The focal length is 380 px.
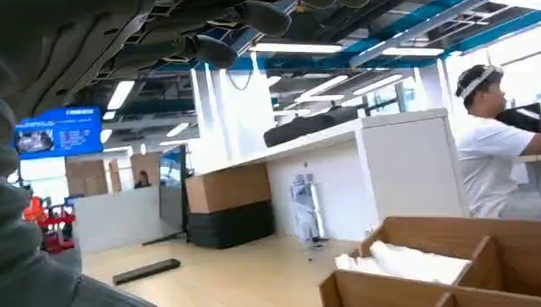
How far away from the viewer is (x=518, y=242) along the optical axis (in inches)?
9.10

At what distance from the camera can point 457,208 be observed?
63.2 cm

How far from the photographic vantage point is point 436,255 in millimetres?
276

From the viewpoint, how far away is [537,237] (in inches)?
8.73

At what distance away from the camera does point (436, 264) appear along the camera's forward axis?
264mm
